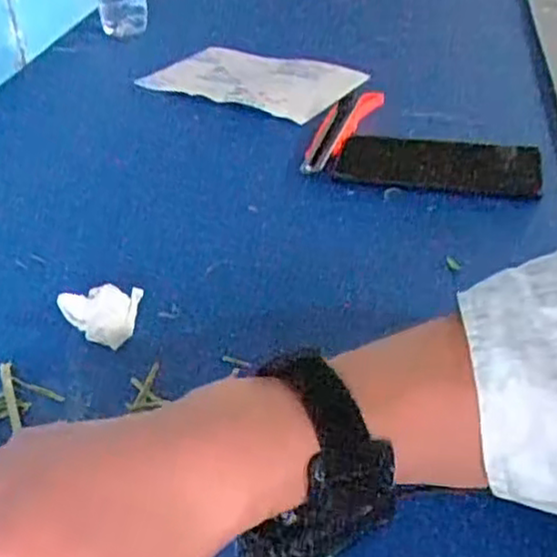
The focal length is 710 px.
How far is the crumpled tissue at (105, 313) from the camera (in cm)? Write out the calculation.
Edges: (57, 297), (142, 297)
Real span ~ 5.6 cm
Span in the image = 142 - 57 = 85 px
Depth = focal length * real span / span in the image = 710 * 5.6 / 85 = 46.8 cm
